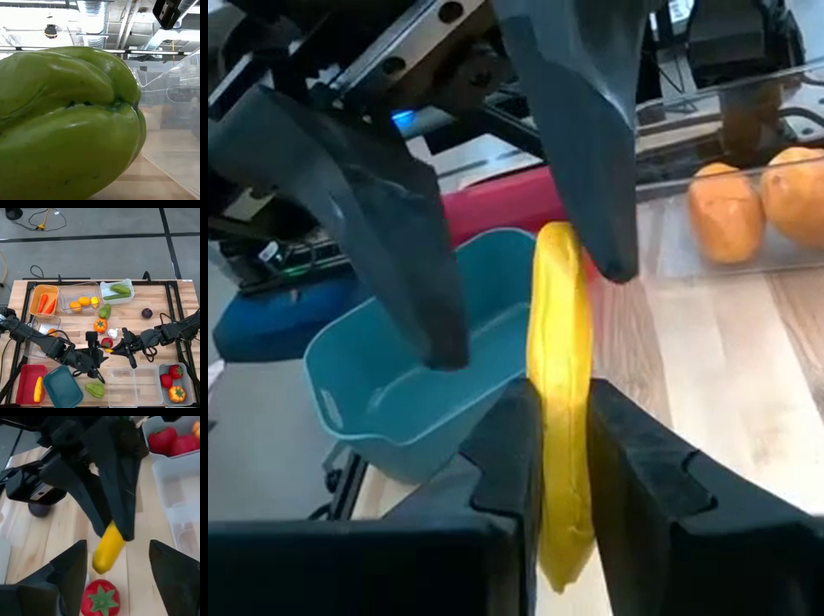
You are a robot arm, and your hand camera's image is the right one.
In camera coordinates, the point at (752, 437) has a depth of 34.5 cm.
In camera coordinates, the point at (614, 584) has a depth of 8.5 cm.
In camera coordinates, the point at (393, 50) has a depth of 13.8 cm.
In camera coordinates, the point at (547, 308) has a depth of 10.4 cm.
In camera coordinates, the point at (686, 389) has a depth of 38.9 cm.
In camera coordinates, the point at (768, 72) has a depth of 51.1 cm.
